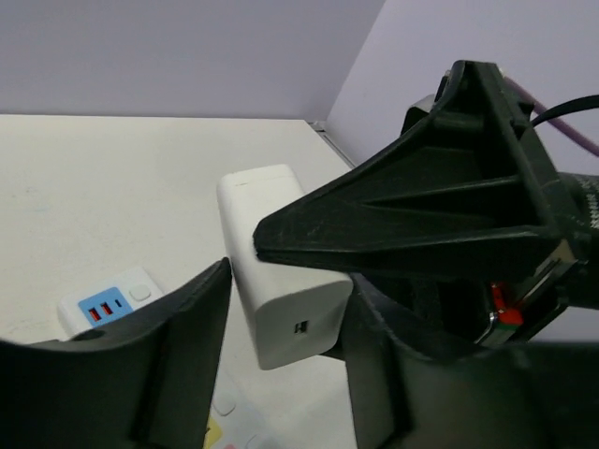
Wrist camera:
depth to the spot at (404, 159) - 0.131 meters
distance camera to the spot at (373, 231) - 0.110 meters
Distance (the spot at (575, 385), the spot at (400, 221)) - 0.083 meters
the spot at (54, 51) minus the spot at (575, 385) depth - 0.410 meters
the spot at (172, 374) distance from viewpoint - 0.084 meters
the spot at (568, 202) depth - 0.115 meters
d(the spot at (54, 51), the spot at (568, 202)) - 0.543 meters
